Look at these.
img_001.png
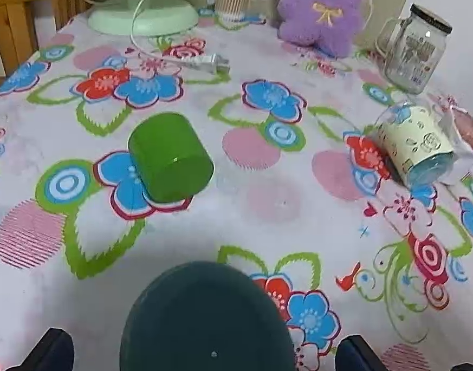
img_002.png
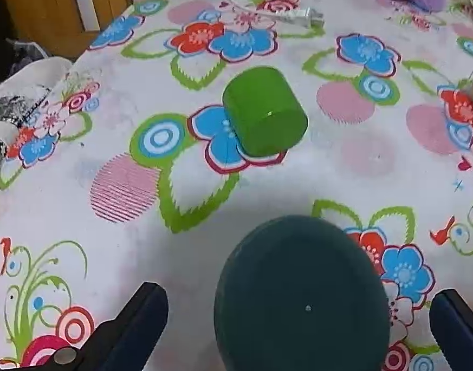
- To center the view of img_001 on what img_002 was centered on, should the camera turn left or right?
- left
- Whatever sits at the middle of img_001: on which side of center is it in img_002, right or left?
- right
